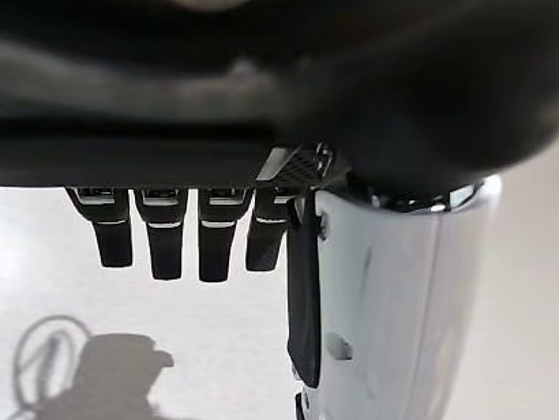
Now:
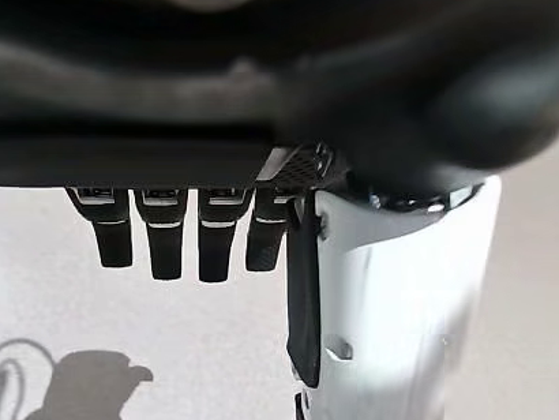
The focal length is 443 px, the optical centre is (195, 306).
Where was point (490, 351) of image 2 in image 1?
[553, 366]
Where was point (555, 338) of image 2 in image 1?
out of view
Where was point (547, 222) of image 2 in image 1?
out of view
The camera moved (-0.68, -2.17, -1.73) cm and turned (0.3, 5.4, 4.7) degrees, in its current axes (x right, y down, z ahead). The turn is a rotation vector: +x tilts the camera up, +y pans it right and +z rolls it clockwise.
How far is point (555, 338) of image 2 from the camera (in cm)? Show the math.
In image 1: out of view, so can't triangulate
Depth by eye: about 77.5 cm
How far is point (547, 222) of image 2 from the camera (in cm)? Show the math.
In image 1: out of view, so can't triangulate
Depth by eye: about 88.1 cm
